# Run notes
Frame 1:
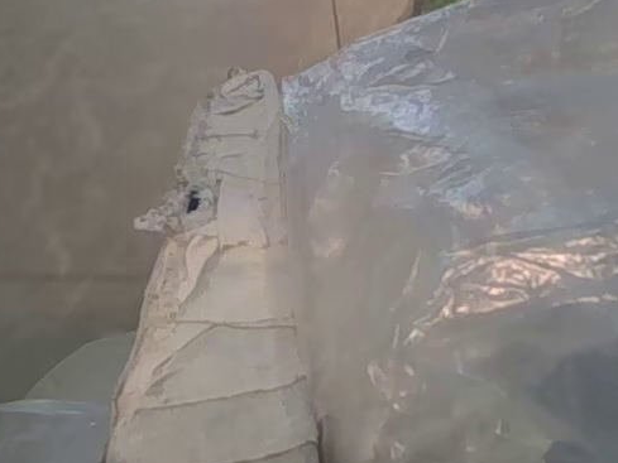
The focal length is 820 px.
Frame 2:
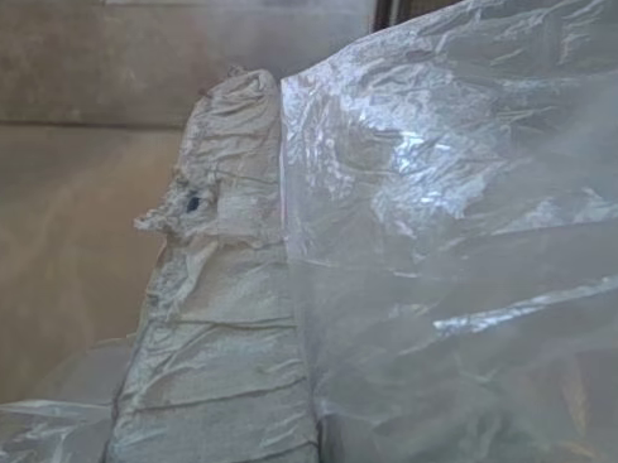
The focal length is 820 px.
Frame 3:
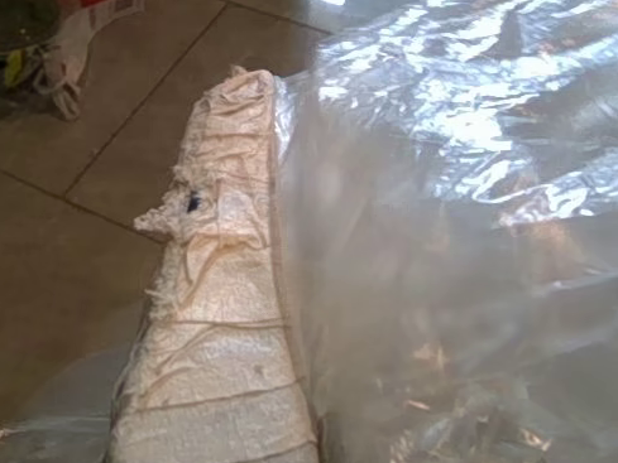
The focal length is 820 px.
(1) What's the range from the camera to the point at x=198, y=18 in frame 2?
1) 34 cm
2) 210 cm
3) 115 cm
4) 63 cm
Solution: 3) 115 cm
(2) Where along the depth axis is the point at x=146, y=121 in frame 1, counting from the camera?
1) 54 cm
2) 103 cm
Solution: 2) 103 cm
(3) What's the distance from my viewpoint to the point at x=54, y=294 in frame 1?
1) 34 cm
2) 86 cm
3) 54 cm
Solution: 2) 86 cm
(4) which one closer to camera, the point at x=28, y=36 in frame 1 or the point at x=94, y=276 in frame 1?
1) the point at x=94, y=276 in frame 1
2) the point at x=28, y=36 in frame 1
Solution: 1) the point at x=94, y=276 in frame 1
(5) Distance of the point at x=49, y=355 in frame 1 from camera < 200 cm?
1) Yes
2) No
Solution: 1) Yes
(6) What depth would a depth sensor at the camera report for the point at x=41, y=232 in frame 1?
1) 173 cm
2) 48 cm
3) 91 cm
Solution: 3) 91 cm
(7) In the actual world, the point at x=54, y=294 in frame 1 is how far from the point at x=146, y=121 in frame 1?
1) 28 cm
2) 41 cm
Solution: 1) 28 cm
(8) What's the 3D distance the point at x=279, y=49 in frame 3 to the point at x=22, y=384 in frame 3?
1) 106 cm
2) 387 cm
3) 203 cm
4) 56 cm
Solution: 4) 56 cm
